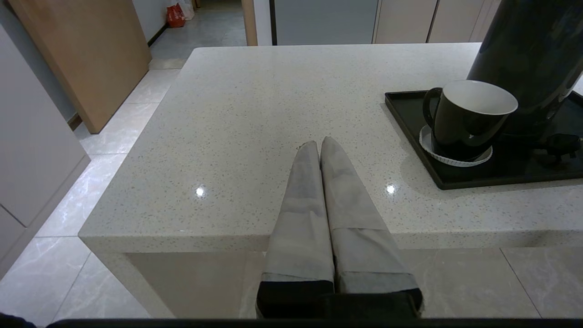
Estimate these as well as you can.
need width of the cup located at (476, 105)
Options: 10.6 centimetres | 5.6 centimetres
10.6 centimetres
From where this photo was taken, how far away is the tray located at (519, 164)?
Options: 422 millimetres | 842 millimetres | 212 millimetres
422 millimetres
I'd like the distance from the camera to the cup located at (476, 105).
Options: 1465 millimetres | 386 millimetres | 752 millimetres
386 millimetres
